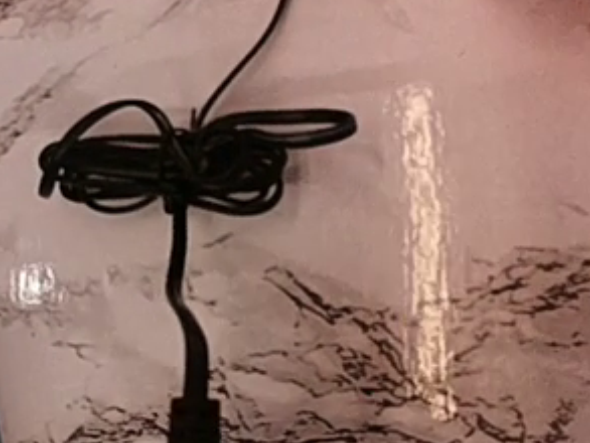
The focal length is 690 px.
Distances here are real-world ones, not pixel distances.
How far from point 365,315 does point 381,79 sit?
0.183ft

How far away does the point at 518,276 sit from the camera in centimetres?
15.0

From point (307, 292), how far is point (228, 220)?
1.08 inches

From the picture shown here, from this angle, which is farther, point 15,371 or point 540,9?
point 15,371

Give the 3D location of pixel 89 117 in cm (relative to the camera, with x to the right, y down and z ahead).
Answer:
(-5.6, -2.9, 18.5)

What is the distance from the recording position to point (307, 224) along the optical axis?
167mm

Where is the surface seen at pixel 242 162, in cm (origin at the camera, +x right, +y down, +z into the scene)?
(-1.2, -1.4, 16.5)

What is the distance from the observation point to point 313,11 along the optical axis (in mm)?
174

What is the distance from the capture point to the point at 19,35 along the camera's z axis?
0.205 metres

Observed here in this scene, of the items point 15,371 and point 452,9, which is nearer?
point 452,9

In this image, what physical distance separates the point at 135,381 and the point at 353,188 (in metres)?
0.075

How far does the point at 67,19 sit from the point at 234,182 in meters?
0.084

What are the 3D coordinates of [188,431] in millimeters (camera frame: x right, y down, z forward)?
(-17, 34, 109)

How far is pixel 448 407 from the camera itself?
0.494 feet

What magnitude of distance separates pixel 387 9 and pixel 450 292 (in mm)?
70

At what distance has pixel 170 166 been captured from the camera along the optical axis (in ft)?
0.541

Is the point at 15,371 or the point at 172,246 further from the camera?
the point at 15,371

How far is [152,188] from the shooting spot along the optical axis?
0.554ft

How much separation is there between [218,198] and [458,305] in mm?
62

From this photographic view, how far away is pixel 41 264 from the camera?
19.0 centimetres

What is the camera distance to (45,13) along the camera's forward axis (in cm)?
20.3
